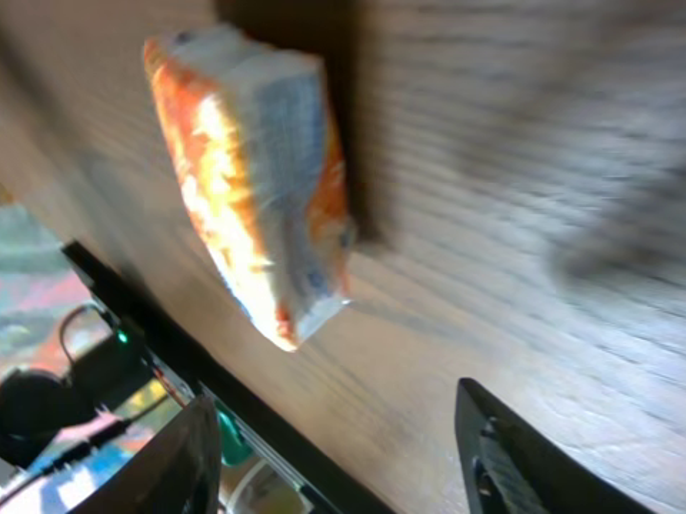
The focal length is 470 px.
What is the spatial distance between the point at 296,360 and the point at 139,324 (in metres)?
0.264

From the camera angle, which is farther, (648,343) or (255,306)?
(255,306)

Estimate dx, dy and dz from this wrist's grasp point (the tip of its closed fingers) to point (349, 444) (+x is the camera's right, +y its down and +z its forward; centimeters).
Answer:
(0.8, 7.2, 16.8)

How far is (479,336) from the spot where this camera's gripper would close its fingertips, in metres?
0.053

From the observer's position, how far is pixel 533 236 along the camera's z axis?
0.311 ft

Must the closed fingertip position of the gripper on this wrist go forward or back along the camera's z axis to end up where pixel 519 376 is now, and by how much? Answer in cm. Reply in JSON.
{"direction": "forward", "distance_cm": 2.9}

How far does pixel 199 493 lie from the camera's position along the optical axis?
82 millimetres

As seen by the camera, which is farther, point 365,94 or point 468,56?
point 365,94

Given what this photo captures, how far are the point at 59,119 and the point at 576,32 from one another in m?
0.312

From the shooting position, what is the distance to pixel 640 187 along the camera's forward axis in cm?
7.5

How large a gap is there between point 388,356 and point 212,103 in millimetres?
114

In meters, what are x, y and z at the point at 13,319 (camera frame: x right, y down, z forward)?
(-0.665, 0.125, 0.900)

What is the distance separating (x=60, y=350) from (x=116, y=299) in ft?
2.177

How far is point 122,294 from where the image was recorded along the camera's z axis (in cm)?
47.4

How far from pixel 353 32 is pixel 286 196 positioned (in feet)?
0.119

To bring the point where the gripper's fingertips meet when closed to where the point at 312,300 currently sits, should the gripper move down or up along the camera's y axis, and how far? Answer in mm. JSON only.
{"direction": "up", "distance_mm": 23}

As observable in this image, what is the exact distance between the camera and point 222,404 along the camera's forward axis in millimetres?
363

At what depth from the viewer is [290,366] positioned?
9.99 inches

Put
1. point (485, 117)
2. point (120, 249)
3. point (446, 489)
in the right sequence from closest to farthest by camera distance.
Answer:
point (485, 117) → point (446, 489) → point (120, 249)

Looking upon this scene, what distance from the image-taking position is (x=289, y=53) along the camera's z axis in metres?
0.092

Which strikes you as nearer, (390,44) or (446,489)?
(390,44)

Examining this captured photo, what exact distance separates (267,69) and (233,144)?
1.6 cm

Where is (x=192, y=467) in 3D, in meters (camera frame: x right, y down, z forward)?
(-0.025, 0.035, 0.077)

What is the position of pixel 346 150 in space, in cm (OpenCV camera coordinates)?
(0.1, -2.7, 11.8)

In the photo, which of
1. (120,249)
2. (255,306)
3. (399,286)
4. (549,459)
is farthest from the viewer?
(120,249)

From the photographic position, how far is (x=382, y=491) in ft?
0.896

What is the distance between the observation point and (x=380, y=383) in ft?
0.611
